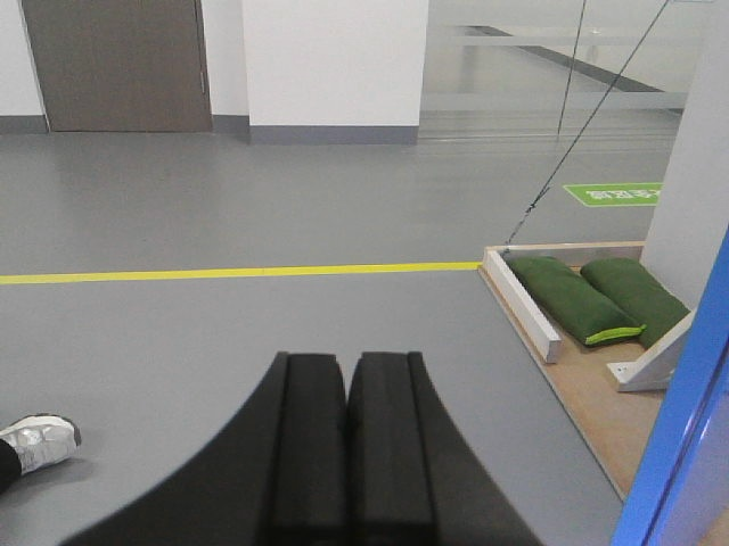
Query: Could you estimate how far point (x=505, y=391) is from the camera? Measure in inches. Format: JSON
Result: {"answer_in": 55.6}
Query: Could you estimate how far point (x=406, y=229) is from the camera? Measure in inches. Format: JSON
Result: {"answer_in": 88.0}
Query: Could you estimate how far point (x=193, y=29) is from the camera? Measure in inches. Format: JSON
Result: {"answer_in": 122.3}
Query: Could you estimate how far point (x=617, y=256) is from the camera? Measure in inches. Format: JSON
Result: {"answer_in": 75.8}
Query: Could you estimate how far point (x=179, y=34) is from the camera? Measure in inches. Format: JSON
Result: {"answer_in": 122.7}
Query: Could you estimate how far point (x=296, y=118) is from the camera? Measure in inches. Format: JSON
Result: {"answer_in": 123.4}
